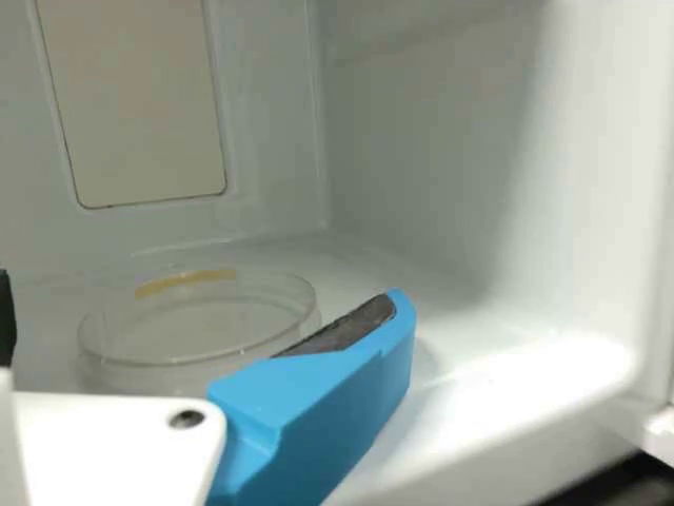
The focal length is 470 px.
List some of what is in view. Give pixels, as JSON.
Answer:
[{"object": "clear petri dish", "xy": [174, 362]}, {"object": "white incubator floor", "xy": [474, 369]}]

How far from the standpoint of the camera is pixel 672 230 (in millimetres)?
115

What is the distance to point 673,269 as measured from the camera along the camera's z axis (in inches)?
4.64
